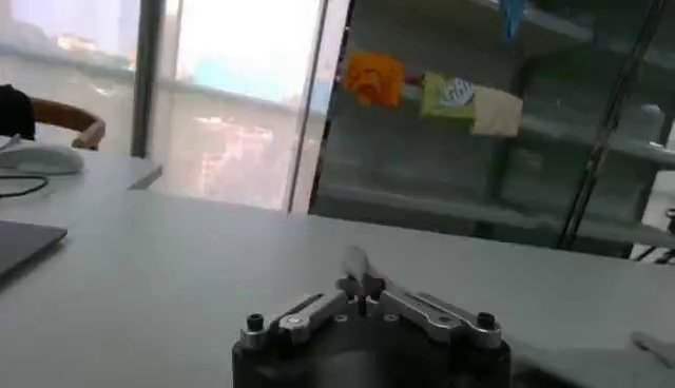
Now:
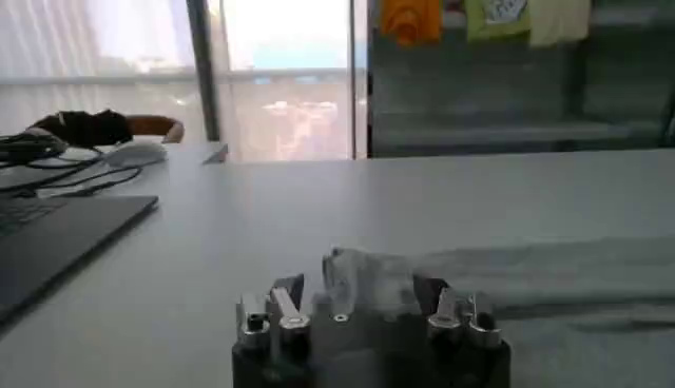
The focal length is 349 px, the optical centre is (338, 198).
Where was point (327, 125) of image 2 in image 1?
[268, 158]
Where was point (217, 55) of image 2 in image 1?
[164, 58]
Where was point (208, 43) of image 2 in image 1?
[156, 44]
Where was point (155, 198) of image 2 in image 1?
[63, 233]
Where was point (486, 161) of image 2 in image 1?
[437, 242]
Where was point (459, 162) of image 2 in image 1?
[412, 239]
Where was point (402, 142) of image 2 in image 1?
[345, 195]
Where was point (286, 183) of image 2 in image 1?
[233, 236]
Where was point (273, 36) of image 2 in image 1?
[231, 56]
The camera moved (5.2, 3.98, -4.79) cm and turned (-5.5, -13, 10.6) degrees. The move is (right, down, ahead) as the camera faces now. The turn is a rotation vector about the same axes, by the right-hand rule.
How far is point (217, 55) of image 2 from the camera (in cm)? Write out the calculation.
In image 1: (164, 58)
Lens distortion: small
Without the rotation = (164, 58) rotated by (5.5, 13, -10.6) degrees = (226, 58)
Disparity in x = 226 - 217 = 9 px, too small to triangulate
Depth ≈ 163.0 cm
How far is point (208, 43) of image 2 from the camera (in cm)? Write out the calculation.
In image 1: (156, 44)
Lens distortion: small
Without the rotation = (156, 44) rotated by (5.5, 13, -10.6) degrees = (216, 47)
Disparity in x = 216 - 208 = 8 px, too small to triangulate
Depth ≈ 160.9 cm
